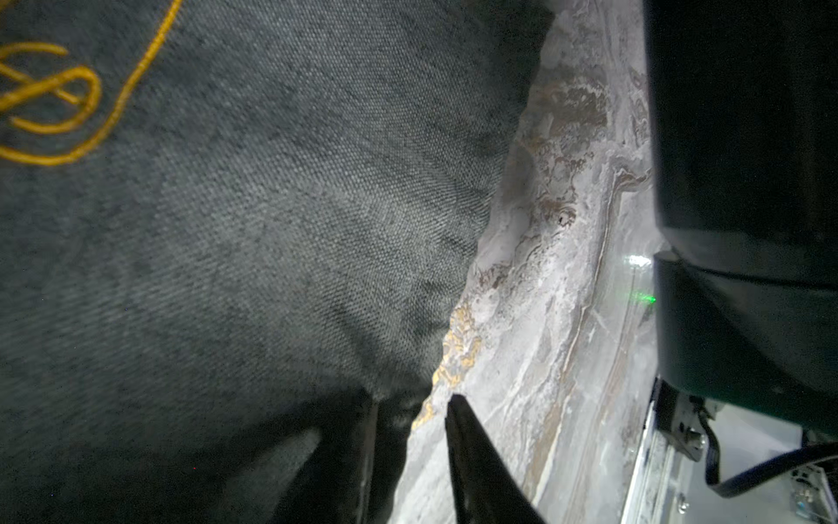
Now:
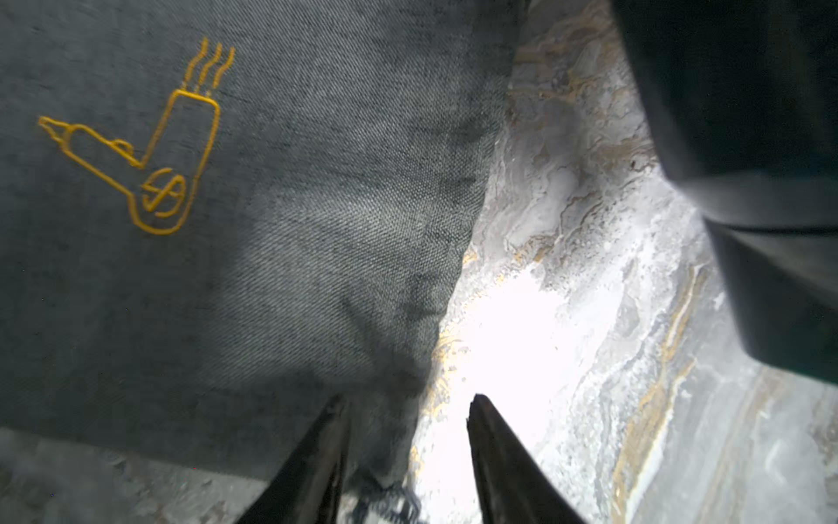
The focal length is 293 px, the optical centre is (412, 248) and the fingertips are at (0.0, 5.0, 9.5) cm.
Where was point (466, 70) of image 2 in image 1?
[490, 86]
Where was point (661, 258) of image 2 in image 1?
[567, 298]
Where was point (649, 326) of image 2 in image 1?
[556, 354]
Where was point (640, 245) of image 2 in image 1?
[558, 285]
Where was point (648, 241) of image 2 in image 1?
[562, 283]
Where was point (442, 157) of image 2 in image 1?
[457, 163]
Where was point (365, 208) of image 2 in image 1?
[392, 196]
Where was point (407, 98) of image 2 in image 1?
[428, 91]
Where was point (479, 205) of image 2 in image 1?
[488, 219]
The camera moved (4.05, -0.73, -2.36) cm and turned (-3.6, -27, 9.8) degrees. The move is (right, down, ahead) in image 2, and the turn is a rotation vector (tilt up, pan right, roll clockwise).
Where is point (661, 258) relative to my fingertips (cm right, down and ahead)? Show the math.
In image 1: (567, 298)
Lens distortion: small
Corrected for the turn = (567, 298) rotated by (3.6, 27, -9.8) degrees = (835, 243)
Parallax in x = 835 - 661 = 174 px
Pixels from centre = 835 - 412 = 423 px
Depth = (focal length · move right - pixels from centre · move ahead) / parallax = (293 · 4.05 - 423 · (-2.36)) / 174 = (1186.65 - (-998.28)) / 174 = 2184.93 / 174 = 12.6 cm
Right of the camera = (x - centre x) · depth / focal length = (661 - 412) · 12.6 / 293 = 10.7 cm
Down from the camera = (y - centre y) · depth / focal length = (258 - 248) · 12.6 / 293 = 0.4 cm
From the fingertips = (right, down, depth) - fingertips = (10.7, 0.4, 12.6) - (0.0, 5.0, 9.5) = (10.7, -4.6, 3.1) cm
Would the fingertips close on that exact spot? no
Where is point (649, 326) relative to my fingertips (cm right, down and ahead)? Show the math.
In image 1: (556, 354)
Lens distortion: small
Corrected for the turn = (556, 354) rotated by (3.6, 27, -9.8) degrees = (822, 328)
Parallax in x = 822 - 649 = 173 px
Pixels from centre = 822 - 412 = 410 px
Depth = (focal length · move right - pixels from centre · move ahead) / parallax = (293 · 4.05 - 410 · (-2.36)) / 173 = (1186.65 - (-967.6)) / 173 = 2154.25 / 173 = 12.5 cm
Right of the camera = (x - centre x) · depth / focal length = (649 - 412) · 12.5 / 293 = 10.1 cm
Down from the camera = (y - centre y) · depth / focal length = (326 - 248) · 12.5 / 293 = 3.3 cm
From the fingertips = (right, down, depth) - fingertips = (10.1, 3.3, 12.5) - (0.0, 5.0, 9.5) = (10.1, -1.7, 3.0) cm
Would the fingertips close on that exact spot? no
